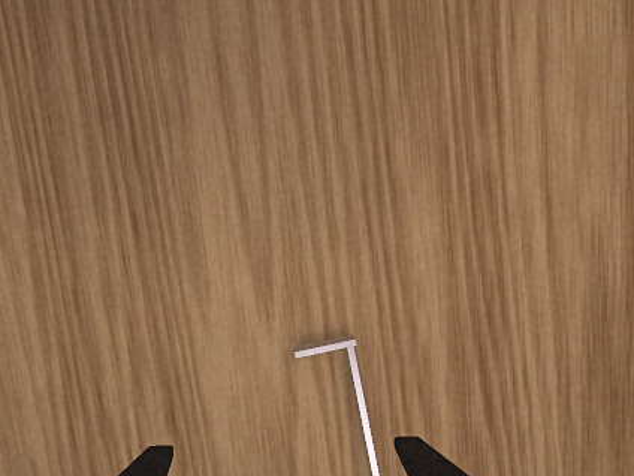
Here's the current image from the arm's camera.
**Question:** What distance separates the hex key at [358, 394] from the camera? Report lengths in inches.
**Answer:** About 7.4 inches.

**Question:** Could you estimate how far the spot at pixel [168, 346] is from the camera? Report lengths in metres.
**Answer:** About 0.181 metres.

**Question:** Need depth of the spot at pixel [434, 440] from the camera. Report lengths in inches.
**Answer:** About 7.9 inches.

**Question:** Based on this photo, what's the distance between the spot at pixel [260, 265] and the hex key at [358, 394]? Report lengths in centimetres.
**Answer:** About 6.3 centimetres.

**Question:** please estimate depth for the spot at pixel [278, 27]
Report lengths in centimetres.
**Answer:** About 16.7 centimetres.

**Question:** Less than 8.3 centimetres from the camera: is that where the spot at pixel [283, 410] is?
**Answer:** No.

